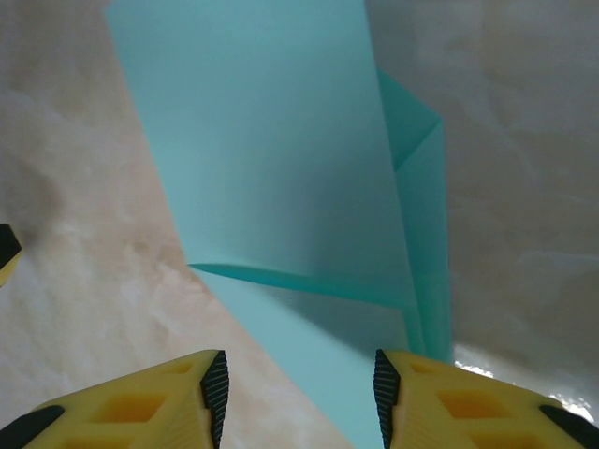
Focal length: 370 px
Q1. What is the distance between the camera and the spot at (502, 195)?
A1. Close to 9.2 cm.

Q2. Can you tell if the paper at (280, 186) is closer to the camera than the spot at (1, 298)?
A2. yep

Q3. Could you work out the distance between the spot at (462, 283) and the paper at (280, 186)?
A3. They're about 5.9 cm apart.

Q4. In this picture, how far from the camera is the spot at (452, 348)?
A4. Roughly 10.5 cm from the viewpoint.

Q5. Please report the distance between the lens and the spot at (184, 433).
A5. That's 6.5 cm.

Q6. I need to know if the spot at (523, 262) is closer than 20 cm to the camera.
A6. yep

